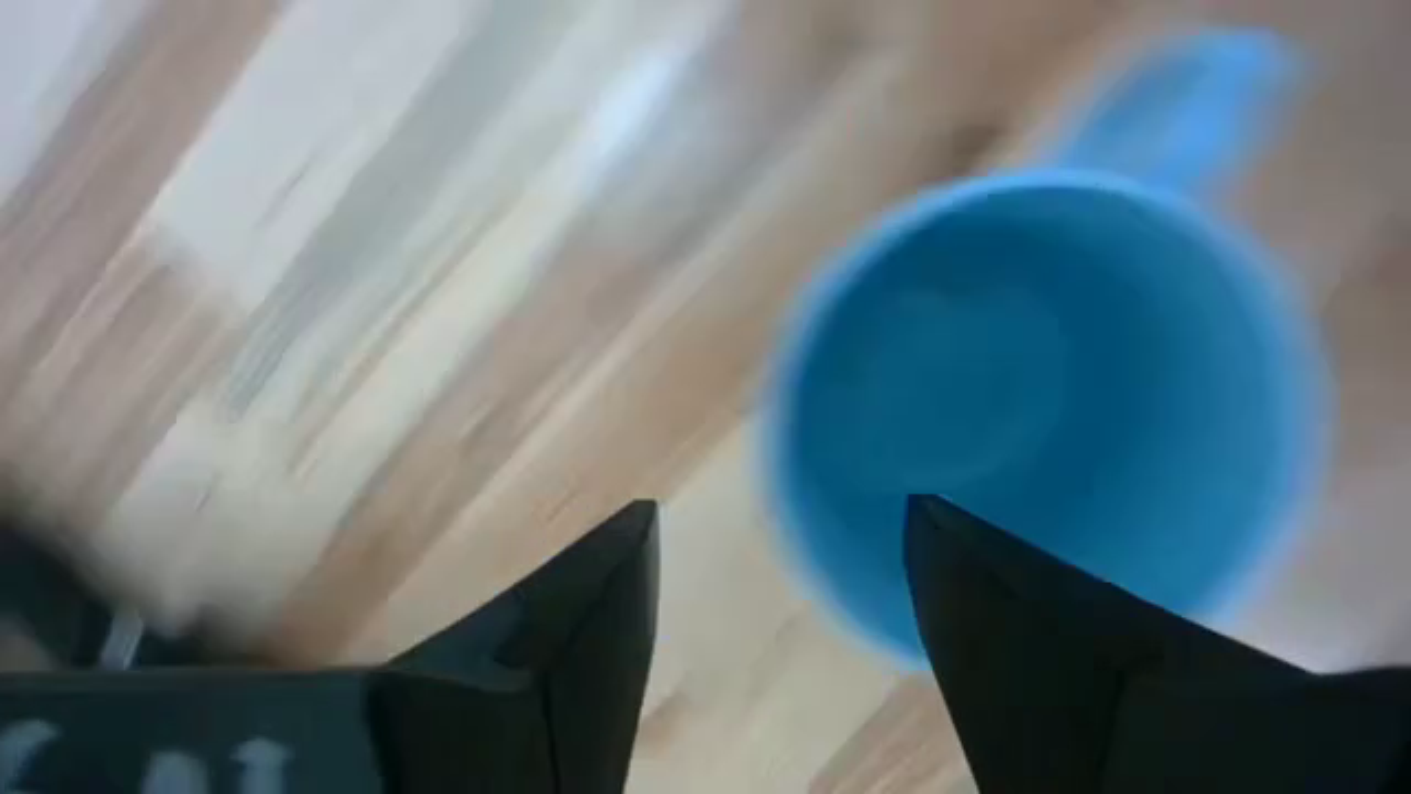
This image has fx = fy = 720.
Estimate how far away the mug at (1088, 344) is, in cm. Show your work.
Physical span ~ 14.9 cm
Opposite edges: (770, 404), (1303, 304)
Span in pixels = sqrt((1303 - 770)**2 + (404 - 304)**2) = 542 px
Depth = focal length * physical span / span in pixels = 720 * 14.9 / 542 = 19.8 cm
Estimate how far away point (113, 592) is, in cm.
23.9
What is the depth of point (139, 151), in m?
0.211
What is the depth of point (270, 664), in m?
0.239
